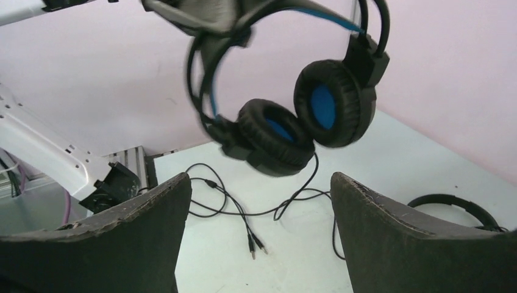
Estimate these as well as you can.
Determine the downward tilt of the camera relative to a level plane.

36 deg.

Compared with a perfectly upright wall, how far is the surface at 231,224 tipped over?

90 deg.

